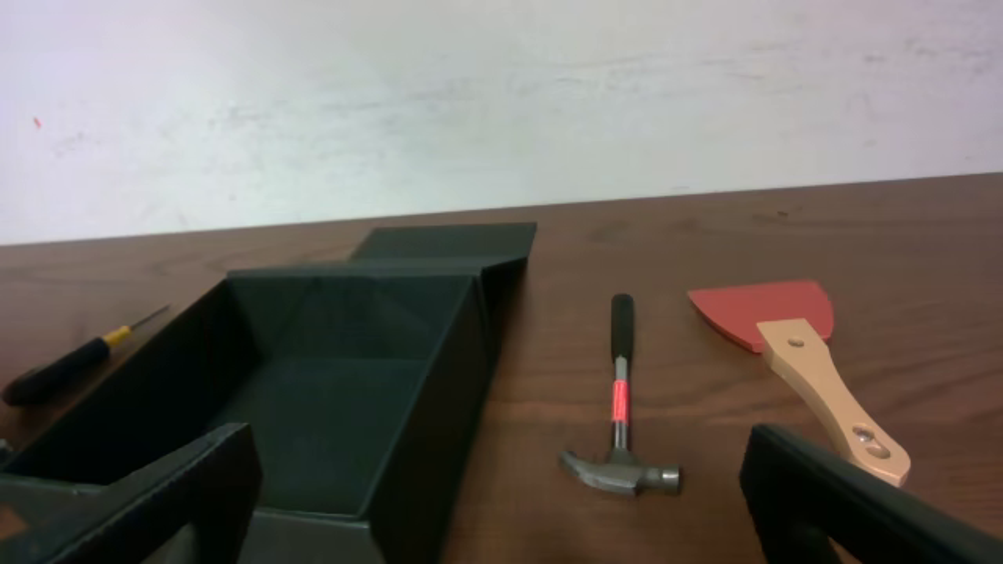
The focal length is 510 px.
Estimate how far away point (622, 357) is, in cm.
35.1
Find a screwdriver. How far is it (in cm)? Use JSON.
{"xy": [39, 383], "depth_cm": 40.9}
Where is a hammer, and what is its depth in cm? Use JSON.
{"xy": [621, 477], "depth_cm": 26.8}
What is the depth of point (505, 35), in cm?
51.8
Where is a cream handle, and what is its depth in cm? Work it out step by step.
Location: (800, 359)
Endpoints: (771, 322), (900, 483)
Span in pixels = √((900 - 771)² + (483 - 322)²) = 206 px
Actual span ≈ 12.5 cm
Depth = focal length × actual span / span in pixels = 510 × 12.5 / 206 = 30.9 cm
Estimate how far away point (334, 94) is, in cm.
57.6
